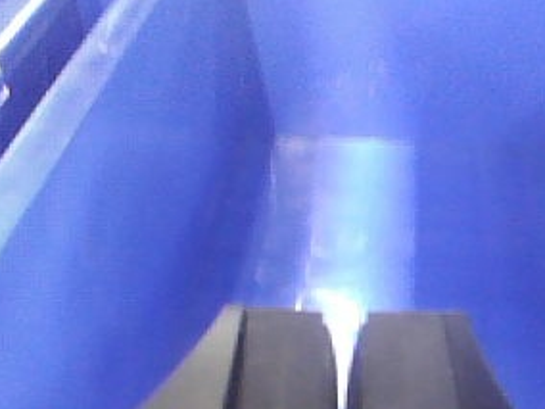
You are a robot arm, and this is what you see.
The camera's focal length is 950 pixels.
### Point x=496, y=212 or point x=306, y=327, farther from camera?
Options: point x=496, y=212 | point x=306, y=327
point x=496, y=212

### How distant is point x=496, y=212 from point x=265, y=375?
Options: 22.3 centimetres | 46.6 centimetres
46.6 centimetres

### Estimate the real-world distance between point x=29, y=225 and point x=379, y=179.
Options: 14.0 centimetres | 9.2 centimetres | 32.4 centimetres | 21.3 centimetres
32.4 centimetres

